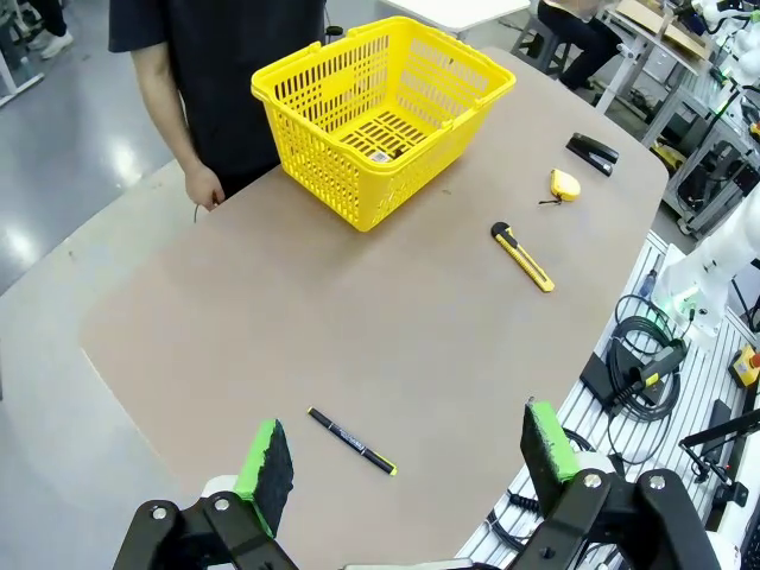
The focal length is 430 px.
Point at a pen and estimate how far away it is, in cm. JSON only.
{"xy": [352, 442], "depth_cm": 50.7}
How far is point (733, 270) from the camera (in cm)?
71.3
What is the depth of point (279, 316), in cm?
57.9
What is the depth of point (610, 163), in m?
0.815
